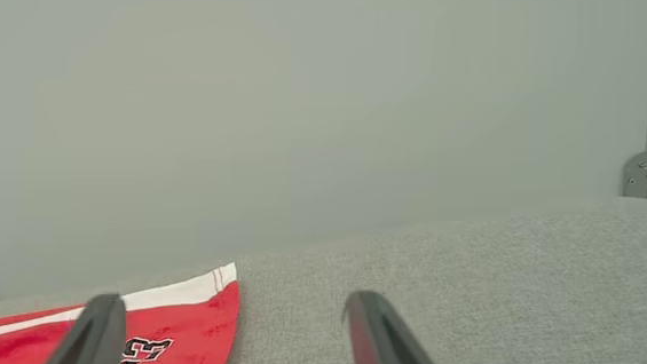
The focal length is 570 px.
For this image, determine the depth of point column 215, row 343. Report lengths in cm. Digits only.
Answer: 29.3
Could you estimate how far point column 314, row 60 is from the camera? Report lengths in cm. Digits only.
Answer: 64.9
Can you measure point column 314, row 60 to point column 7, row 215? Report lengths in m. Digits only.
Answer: 0.441
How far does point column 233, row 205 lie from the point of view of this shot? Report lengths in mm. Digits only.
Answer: 710
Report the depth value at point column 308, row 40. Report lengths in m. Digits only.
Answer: 0.640
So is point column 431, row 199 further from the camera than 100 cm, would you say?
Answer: no
